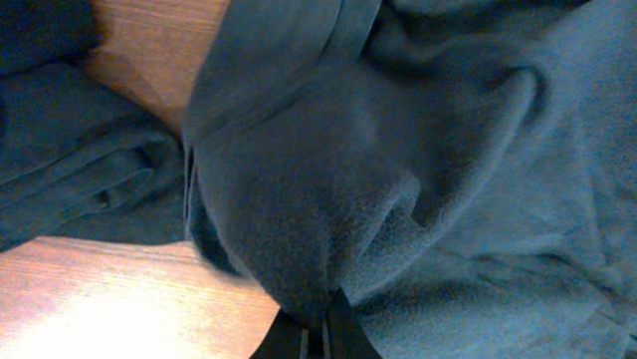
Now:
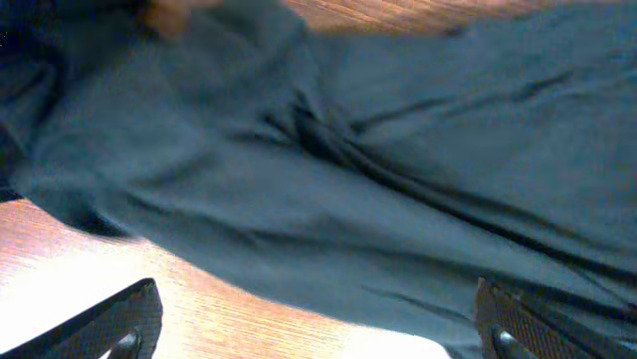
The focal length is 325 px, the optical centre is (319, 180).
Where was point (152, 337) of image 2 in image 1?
on the gripper
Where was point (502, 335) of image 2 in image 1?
on the gripper
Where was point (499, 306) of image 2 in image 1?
on the gripper
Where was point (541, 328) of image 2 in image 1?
on the gripper
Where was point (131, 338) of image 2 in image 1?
on the gripper
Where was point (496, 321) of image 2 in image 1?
on the gripper
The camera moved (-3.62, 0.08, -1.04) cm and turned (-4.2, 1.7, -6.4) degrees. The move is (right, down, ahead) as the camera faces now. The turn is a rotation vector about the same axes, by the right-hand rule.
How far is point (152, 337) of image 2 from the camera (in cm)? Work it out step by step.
Same point in image 1: it moves with the camera, so can't triangulate
Estimated depth ≈ 9.1 cm
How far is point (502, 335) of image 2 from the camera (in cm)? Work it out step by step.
Same point in image 1: it moves with the camera, so can't triangulate
Estimated depth ≈ 8.2 cm
